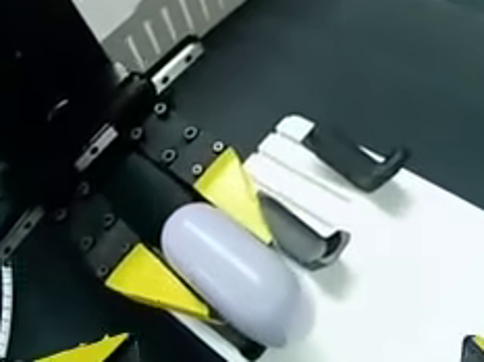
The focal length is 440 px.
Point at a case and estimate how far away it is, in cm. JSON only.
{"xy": [233, 275], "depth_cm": 11.4}
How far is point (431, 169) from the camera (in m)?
0.284
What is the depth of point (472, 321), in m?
0.220
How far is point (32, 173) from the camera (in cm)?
15.6
